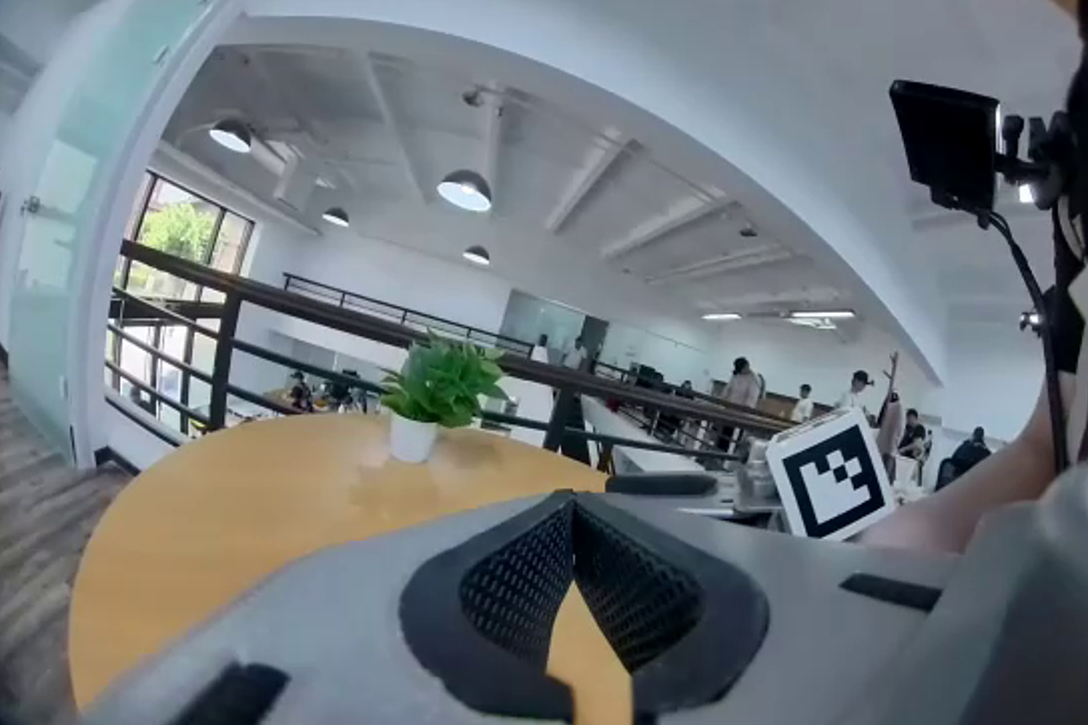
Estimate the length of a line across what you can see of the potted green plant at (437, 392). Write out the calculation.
Actual size ≈ 17.8 cm
Edges: (408, 357), (464, 426)
Size in the image = sqrt((464 - 408)^2 + (426 - 357)^2) = 89 px
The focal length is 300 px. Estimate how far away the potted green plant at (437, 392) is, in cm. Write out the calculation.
Depth = focal length * actual size / size in the image = 300 * 17.8 / 89 = 60.0 cm
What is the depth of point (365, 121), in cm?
340.3
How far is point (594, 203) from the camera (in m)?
5.196
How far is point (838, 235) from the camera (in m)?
1.605
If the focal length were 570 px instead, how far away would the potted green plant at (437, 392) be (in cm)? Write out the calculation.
Depth = focal length * actual size / size in the image = 570 * 17.8 / 89 = 114.0 cm
